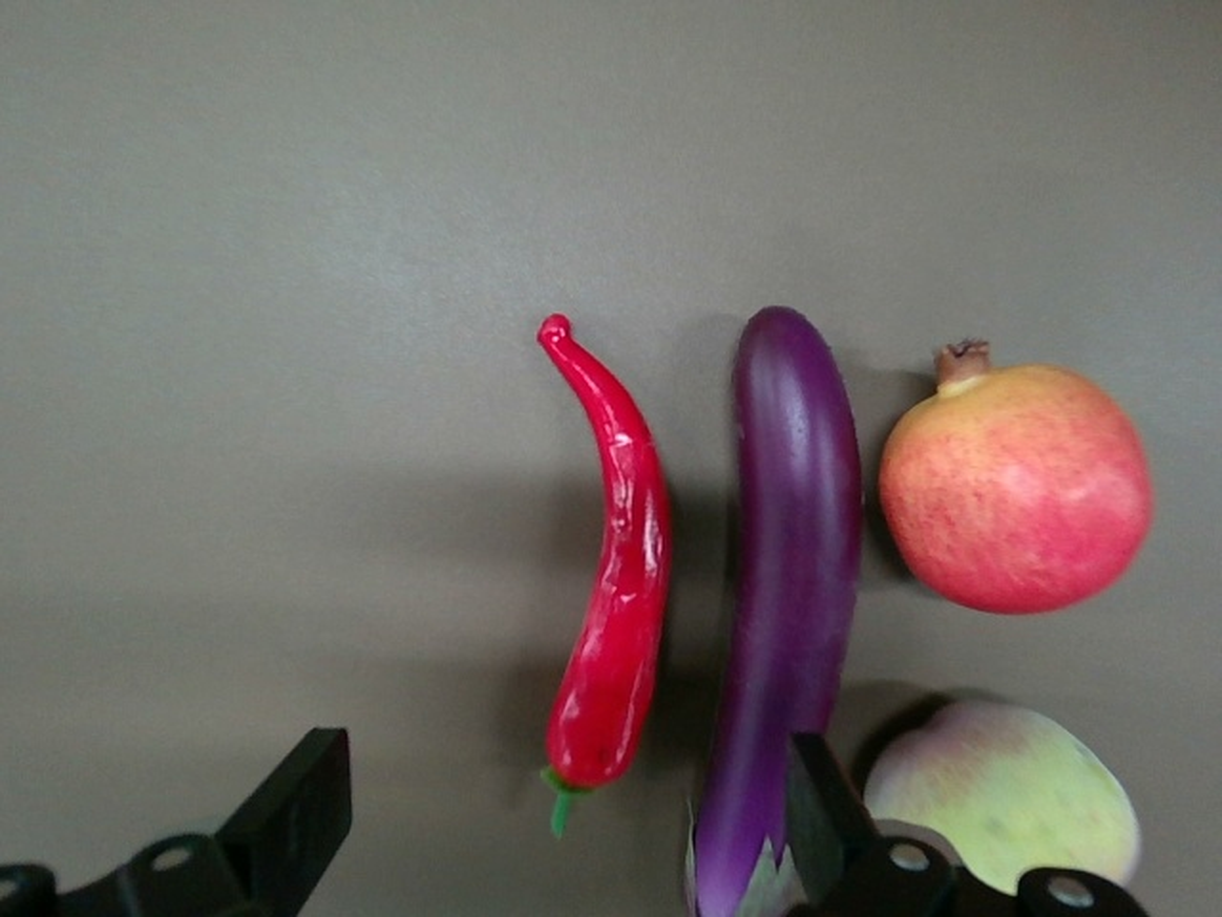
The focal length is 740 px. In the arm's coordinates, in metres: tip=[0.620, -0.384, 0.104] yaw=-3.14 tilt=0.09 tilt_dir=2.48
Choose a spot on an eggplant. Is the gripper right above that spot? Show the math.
Eggplant: pixel (799, 459)
Spot straight below the gripper: (567, 594)
Offset right in the picture ≈ 0.074 m
Offset up in the picture ≈ 0.053 m
Picture right, in the arm's axes = (cos(yaw), sin(yaw)) = (cos(-3.14), sin(-3.14)) = (-1.000, -0.002)
Picture up, in the arm's axes = (-sin(yaw), cos(yaw)) = (0.002, -1.000)
Move = offset right · picture right + offset up · picture up = 0.074 · (-1.000, -0.002) + 0.053 · (0.002, -1.000) = (-0.074, -0.053) m
New position = tip + move = (0.620, -0.384) + (-0.074, -0.053) = (0.546, -0.437) m
Length of the move = √((-0.074)² + (-0.053)²) = 0.091 m
Lined up (within 0.02 m)? 0.091 ≥ 0.02, so no
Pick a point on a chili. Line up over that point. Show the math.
Chili: pixel (600, 707)
Spot straight below the gripper: (567, 594)
Offset right in the picture ≈ 0.010 m
Offset up in the picture ≈ -0.028 m
Picture right, in the arm's axes = (cos(yaw), sin(yaw)) = (cos(-3.14), sin(-3.14)) = (-1.000, -0.002)
Picture up, in the arm's axes = (-sin(yaw), cos(yaw)) = (0.002, -1.000)
Move = offset right · picture right + offset up · picture up = 0.010 · (-1.000, -0.002) + (-0.028) · (0.002, -1.000) = (-0.010, 0.028) m
New position = tip + move = (0.620, -0.384) + (-0.010, 0.028) = (0.610, -0.356) m
Length of the move = √((-0.010)² + 0.028²) = 0.030 m
Already lined up (within 0.02 m)? 0.030 ≥ 0.02, so no
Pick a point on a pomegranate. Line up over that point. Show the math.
Pomegranate: pixel (1016, 495)
Spot straight below the gripper: (567, 594)
Offset right in the picture ≈ 0.125 m
Offset up in the picture ≈ 0.047 m
Picture right, in the arm's axes = (cos(yaw), sin(yaw)) = (cos(-3.14), sin(-3.14)) = (-1.000, -0.002)
Picture up, in the arm's axes = (-sin(yaw), cos(yaw)) = (0.002, -1.000)
Move = offset right · picture right + offset up · picture up = 0.125 · (-1.000, -0.002) + 0.047 · (0.002, -1.000) = (-0.125, -0.047) m
New position = tip + move = (0.620, -0.384) + (-0.125, -0.047) = (0.495, -0.431) m
Length of the move = √((-0.125)² + (-0.047)²) = 0.134 m
Already lined up (within 0.02 m)? 0.134 ≥ 0.02, so no
